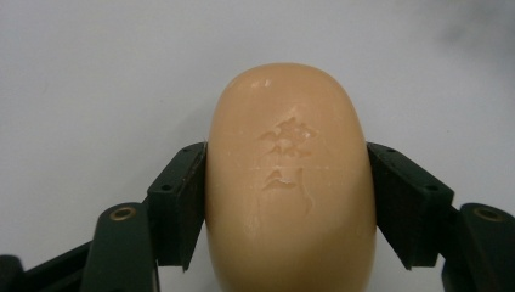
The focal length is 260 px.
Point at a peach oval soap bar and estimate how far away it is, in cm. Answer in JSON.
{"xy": [290, 211], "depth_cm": 7.3}
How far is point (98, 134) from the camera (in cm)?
15.7
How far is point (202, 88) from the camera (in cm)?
16.7
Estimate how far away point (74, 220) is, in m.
0.14
